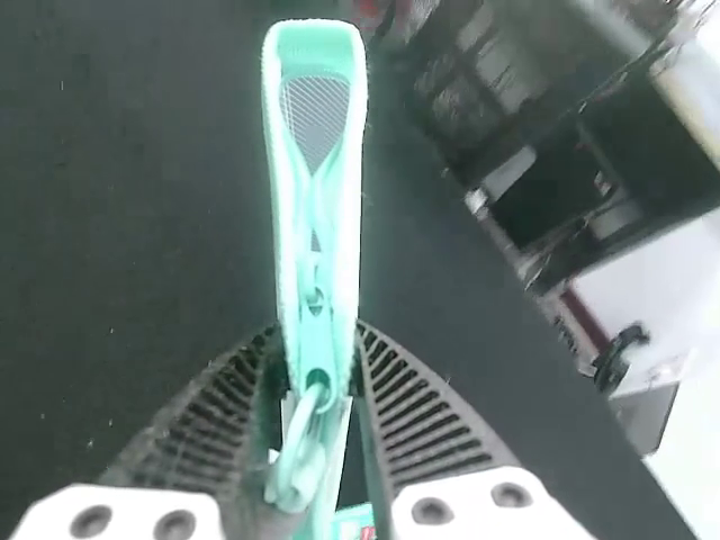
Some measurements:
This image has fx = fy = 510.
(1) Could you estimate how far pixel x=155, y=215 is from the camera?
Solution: 34.7 centimeters.
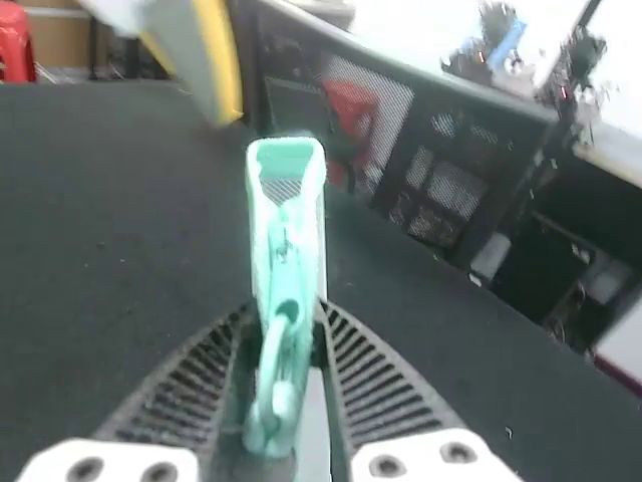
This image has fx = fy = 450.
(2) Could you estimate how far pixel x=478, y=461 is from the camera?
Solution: 7.8 centimeters.
